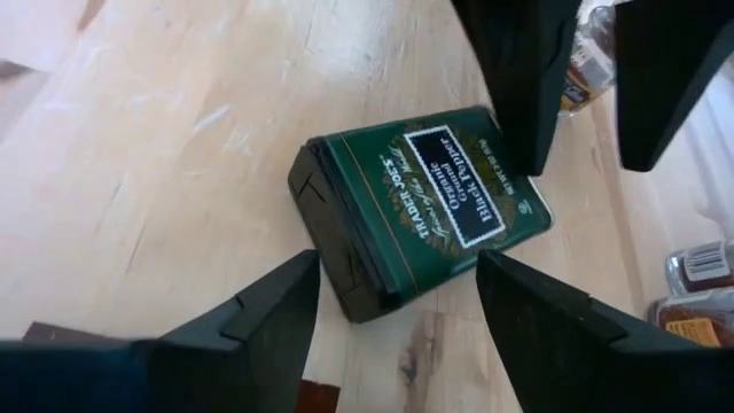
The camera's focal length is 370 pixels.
Operator: Could you work out the 3D offset from the gripper's fingertips to the small jar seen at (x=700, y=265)? Three numbers please, in cm, along the camera axes: x right, y down, z forward.
Robot: 16.8, 1.4, 8.8
